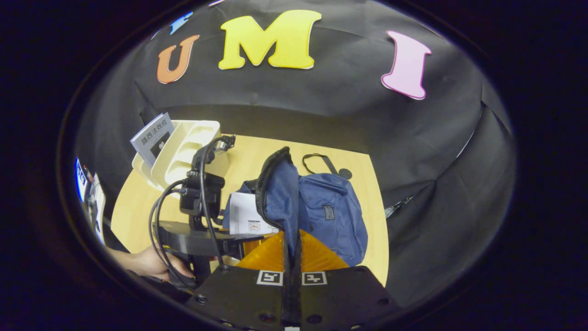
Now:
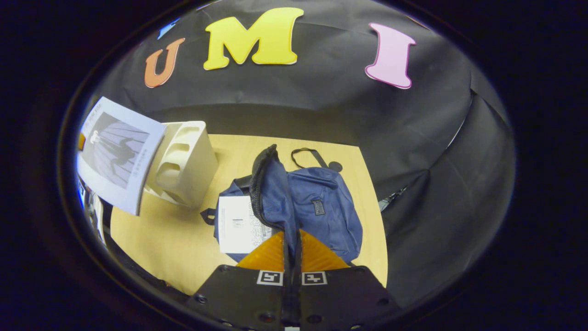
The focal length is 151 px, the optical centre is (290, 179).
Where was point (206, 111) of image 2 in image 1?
[219, 111]
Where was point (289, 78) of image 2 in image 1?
[304, 83]
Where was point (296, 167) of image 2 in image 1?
[307, 172]
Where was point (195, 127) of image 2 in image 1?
[209, 126]
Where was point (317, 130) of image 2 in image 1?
[330, 136]
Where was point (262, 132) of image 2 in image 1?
[275, 135]
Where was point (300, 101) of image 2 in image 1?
[315, 106]
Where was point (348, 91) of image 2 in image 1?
[363, 99]
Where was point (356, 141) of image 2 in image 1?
[367, 150]
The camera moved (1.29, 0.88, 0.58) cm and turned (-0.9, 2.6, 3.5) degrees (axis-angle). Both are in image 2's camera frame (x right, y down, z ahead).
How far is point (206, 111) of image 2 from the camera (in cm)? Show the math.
Match in image 1: (219, 111)
Lens distortion: too large to triangulate
Estimated depth ≈ 49.7 cm
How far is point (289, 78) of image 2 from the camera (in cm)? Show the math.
Match in image 1: (304, 83)
Lens distortion: too large to triangulate
Estimated depth ≈ 37.5 cm
